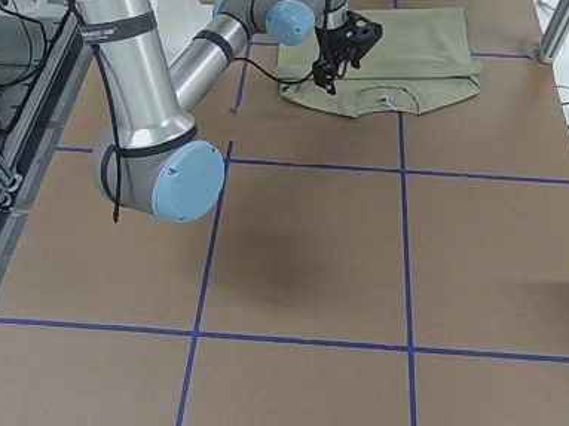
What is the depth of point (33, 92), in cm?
235.7
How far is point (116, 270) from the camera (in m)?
1.092
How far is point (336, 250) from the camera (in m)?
1.120
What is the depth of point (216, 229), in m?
1.149
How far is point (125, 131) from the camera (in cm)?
72.0
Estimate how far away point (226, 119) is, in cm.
132.0
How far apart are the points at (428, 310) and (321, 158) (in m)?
0.415
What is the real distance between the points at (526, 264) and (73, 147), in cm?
102.2
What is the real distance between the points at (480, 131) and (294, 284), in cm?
59.1
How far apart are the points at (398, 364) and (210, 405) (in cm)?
34.1
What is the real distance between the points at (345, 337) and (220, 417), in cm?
25.9
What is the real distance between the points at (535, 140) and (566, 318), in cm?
43.7
